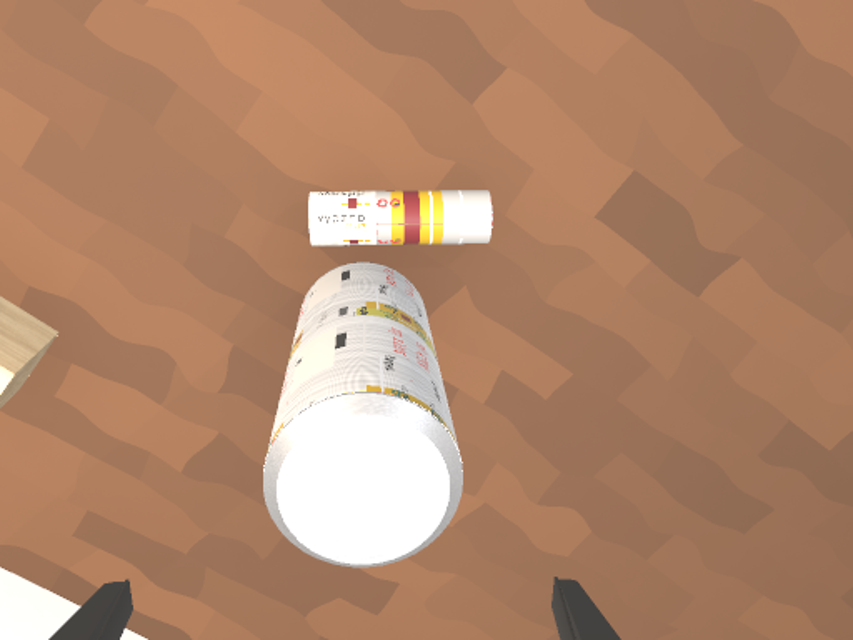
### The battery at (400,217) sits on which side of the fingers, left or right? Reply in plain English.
Right!

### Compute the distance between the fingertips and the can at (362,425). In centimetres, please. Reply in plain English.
The gap is 4.3 centimetres.

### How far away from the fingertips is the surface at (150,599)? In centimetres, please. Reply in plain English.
I estimate 24.2 centimetres.

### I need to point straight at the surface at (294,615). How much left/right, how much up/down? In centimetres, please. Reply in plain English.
The move is 4.1 centimetres left and 15.6 centimetres down.

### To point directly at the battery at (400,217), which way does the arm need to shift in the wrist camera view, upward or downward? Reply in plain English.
That's a move up.

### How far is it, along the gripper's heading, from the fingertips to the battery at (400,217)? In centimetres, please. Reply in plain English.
15.3 centimetres in the pointing direction.

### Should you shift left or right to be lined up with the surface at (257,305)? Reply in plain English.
Looks like left.

